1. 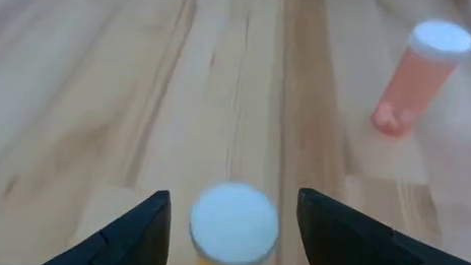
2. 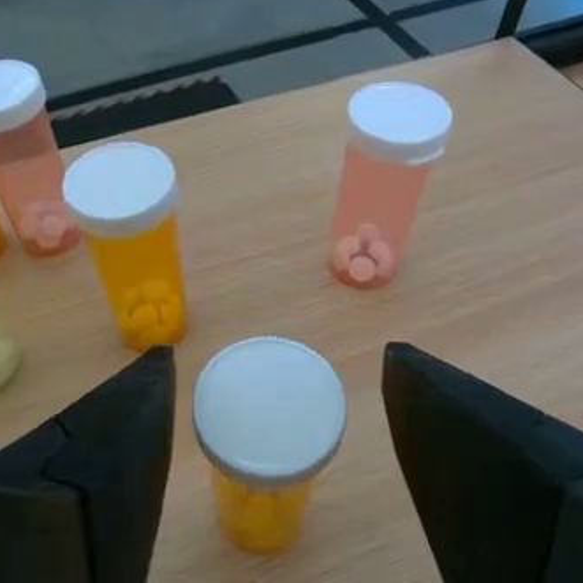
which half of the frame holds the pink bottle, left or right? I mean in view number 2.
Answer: right
